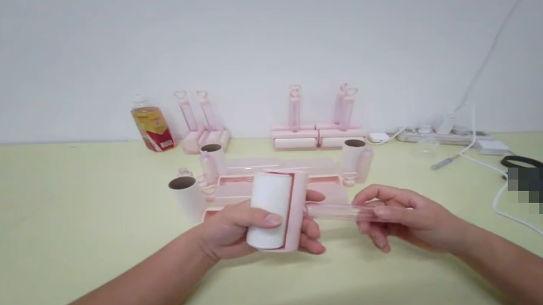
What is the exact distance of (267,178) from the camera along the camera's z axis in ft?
0.819

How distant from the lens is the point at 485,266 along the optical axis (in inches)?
9.56

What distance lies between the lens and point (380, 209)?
0.829ft

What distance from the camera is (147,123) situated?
24.91 inches

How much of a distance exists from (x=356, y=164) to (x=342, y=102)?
225 mm

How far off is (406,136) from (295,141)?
307 mm

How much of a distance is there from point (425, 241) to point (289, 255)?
0.555 feet

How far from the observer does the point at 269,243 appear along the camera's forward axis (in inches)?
9.69

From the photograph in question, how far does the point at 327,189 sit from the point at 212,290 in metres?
0.307

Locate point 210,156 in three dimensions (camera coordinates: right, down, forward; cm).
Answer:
(-11.1, 1.1, 45.1)

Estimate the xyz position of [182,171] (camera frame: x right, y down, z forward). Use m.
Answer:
(-0.144, 0.042, 0.396)

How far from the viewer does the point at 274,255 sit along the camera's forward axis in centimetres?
31.9

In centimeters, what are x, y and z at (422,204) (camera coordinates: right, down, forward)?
(17.1, 7.8, 26.8)

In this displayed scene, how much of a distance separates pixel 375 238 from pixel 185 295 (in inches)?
8.99

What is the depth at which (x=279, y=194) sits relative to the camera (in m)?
0.249

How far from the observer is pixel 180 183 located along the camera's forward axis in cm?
35.9

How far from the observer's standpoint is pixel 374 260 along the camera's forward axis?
31.2 cm
